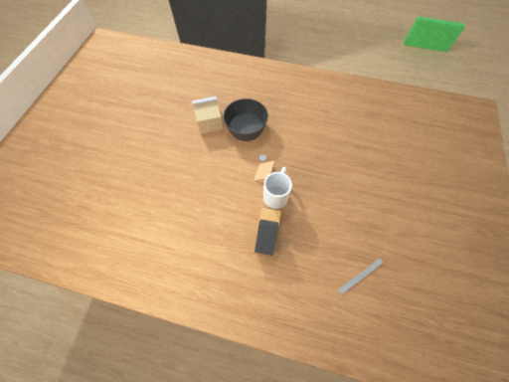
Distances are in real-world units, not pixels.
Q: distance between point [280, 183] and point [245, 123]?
Approximately 253mm
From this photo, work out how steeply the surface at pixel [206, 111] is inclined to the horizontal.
Approximately 0 degrees
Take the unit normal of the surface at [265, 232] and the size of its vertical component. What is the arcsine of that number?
Approximately 59 degrees
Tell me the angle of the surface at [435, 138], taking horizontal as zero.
Approximately 0 degrees
